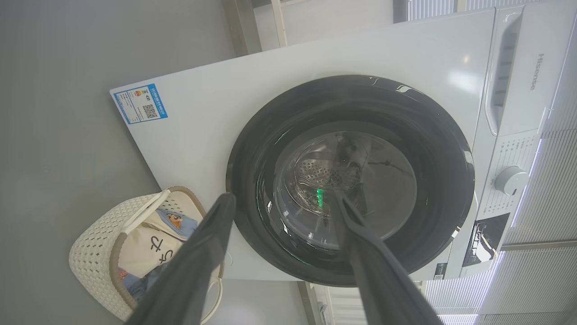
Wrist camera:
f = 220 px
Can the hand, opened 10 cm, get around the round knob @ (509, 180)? Yep
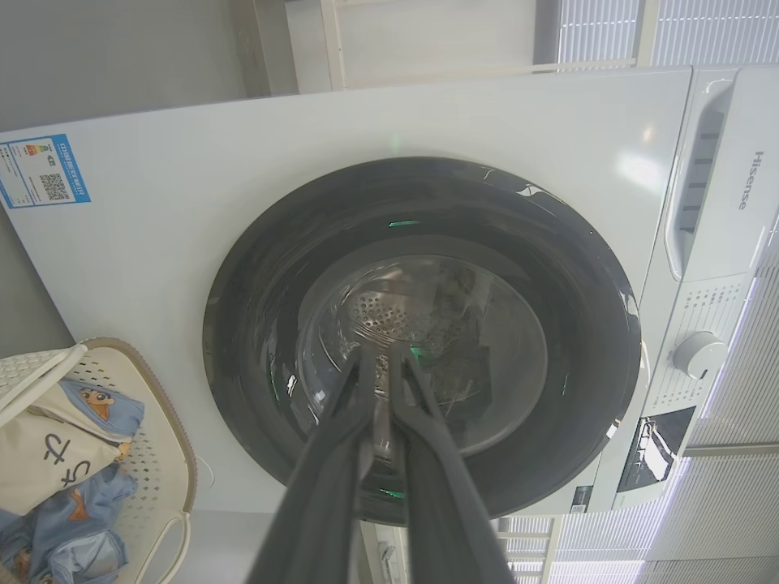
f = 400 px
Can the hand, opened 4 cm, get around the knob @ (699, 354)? Nope
